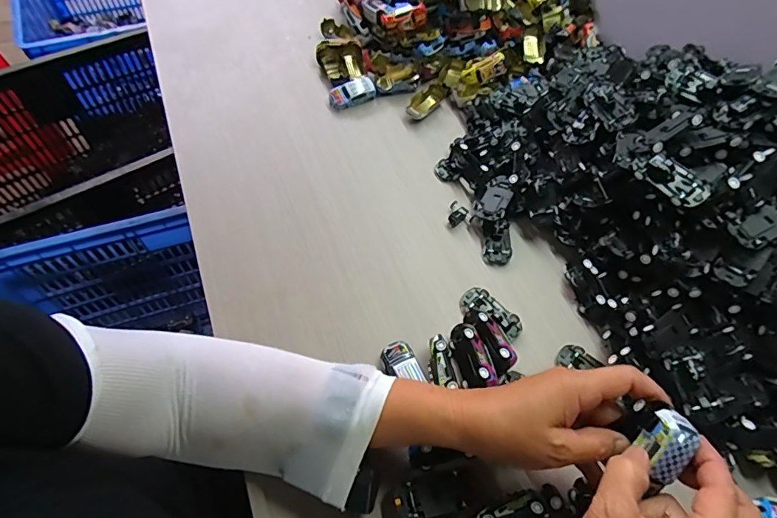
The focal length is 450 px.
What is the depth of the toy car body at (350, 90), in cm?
57.8
